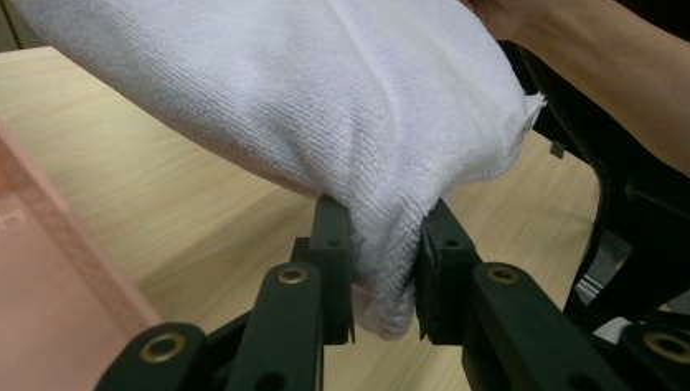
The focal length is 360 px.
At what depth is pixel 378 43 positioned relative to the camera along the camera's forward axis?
0.120m

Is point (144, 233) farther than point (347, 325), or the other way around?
point (144, 233)

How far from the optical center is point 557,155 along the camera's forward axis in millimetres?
556

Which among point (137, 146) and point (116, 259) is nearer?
point (116, 259)

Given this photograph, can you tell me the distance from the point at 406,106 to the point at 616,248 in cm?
189.1

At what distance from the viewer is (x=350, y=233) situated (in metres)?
0.093

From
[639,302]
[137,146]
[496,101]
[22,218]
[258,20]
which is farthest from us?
[639,302]

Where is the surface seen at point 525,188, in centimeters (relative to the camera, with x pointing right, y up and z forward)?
(24.0, 0.9, 47.5)

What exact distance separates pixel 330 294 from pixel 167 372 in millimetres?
35

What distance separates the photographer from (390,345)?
0.280 m

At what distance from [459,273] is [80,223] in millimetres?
212

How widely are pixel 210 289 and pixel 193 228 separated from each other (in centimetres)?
5.9

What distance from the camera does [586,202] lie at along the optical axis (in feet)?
1.618

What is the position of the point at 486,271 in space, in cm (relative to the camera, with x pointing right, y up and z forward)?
(2.8, -1.5, 7.1)

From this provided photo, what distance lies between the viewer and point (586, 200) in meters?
0.497

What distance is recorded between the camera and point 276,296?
0.064 meters

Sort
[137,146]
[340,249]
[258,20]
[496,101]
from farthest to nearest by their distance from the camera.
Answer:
[137,146] → [496,101] → [258,20] → [340,249]

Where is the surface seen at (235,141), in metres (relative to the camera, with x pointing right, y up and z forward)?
(-0.029, 0.014, 0.094)

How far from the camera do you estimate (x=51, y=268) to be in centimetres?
24.6

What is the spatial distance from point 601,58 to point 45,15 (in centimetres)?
31.3

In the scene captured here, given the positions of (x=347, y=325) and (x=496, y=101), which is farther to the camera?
(x=496, y=101)

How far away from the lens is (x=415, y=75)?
4.48 inches

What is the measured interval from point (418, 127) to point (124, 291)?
0.171 meters
